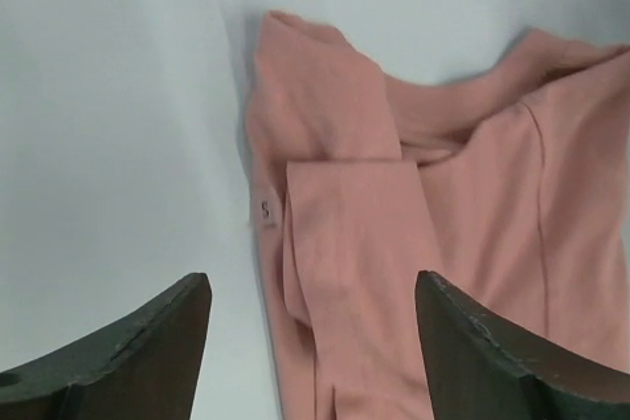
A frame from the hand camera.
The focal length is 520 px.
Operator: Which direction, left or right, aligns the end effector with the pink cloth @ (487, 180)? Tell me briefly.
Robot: That's right.
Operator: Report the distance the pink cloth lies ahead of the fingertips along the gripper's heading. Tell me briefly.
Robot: Roughly 10.7 cm ahead of the tips.
